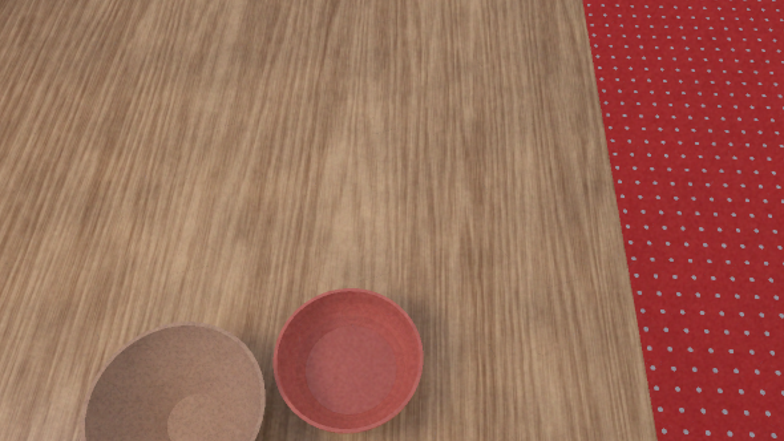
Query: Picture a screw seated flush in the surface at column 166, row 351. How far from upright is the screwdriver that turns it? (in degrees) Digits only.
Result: 55
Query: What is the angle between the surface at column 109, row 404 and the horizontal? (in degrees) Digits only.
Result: 57
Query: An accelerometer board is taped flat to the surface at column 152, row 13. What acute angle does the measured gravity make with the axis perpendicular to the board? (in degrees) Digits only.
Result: 0
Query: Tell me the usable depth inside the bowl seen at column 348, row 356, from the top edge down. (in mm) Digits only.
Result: 30
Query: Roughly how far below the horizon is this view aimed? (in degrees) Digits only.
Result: 58
